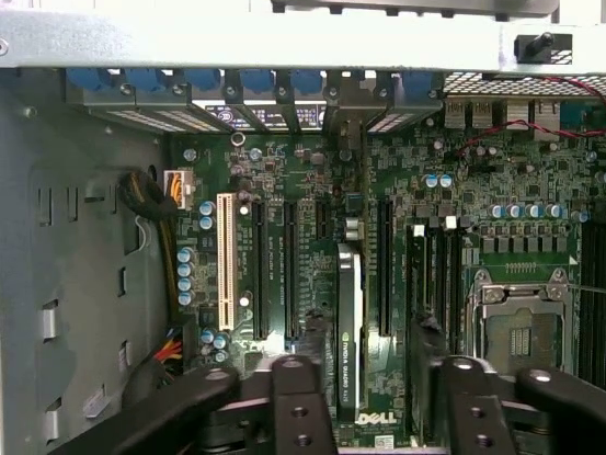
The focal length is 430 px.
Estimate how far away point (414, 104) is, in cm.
17.7
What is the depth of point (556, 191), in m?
0.296
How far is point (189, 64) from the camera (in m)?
0.131
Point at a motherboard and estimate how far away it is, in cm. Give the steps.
Location: (307, 235)
Edge pixels: (179, 287), (585, 267)
Size in pixels = √((585 − 179)² + (287 − 267)²) = 406 px
True size ≈ 27.4 cm
Distance = focal length × true size ÷ size in pixels = 430 × 27.4 ÷ 406 = 29.0 cm
